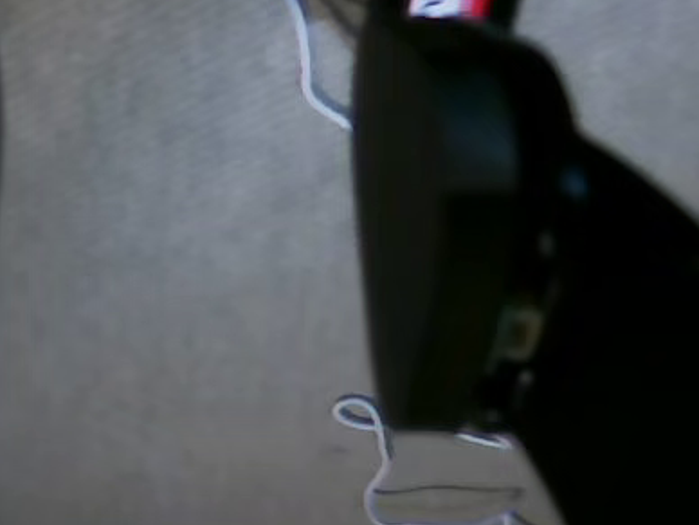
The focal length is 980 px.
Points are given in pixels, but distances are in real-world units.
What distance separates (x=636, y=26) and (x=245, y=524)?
670mm

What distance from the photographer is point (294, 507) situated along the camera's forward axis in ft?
3.52

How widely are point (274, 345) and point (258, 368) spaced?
0.111 feet

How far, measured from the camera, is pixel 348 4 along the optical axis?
0.66m

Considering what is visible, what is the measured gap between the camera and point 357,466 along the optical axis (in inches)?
40.40

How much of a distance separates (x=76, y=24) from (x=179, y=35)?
7.3 centimetres

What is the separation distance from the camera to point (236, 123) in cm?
72.0

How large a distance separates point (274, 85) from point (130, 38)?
109 mm

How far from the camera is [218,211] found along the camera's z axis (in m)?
0.78

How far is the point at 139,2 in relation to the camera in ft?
2.12

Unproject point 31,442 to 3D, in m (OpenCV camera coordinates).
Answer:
(-0.318, 0.180, 0.972)

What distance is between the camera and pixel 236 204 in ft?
2.54

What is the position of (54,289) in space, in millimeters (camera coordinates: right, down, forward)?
(-253, 24, 825)

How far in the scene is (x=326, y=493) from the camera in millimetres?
1055

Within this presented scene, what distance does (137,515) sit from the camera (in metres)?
1.07

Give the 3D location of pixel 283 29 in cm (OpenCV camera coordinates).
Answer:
(-4.6, -16.1, 66.8)
